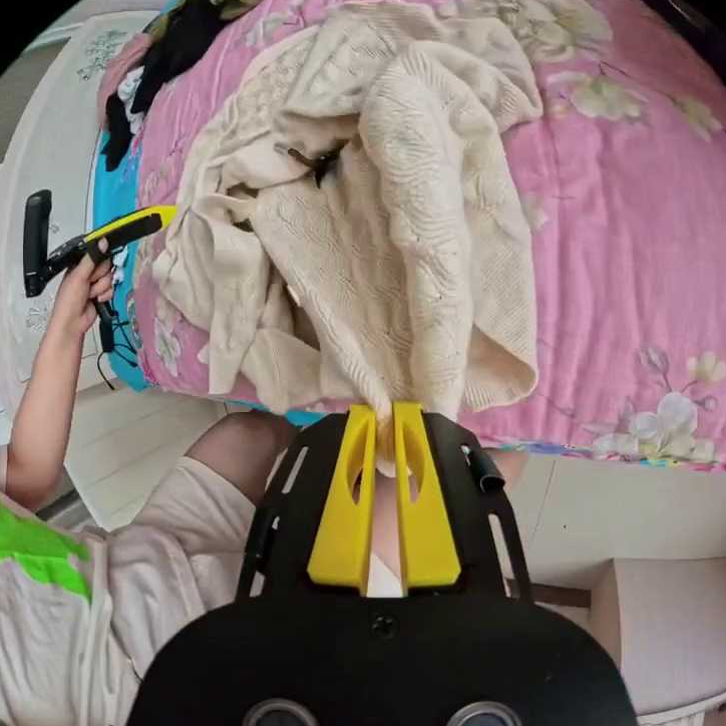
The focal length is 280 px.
Of point (x=573, y=437) and point (x=535, y=489), the camera is farther from point (x=535, y=489).
Point (x=618, y=400) appears at a camera distance of 15.2 cm.
The distance between the lens and point (x=551, y=250) is 15.8 cm.
Going straight from point (x=288, y=508) to point (x=551, y=250) covers 20.9 cm.
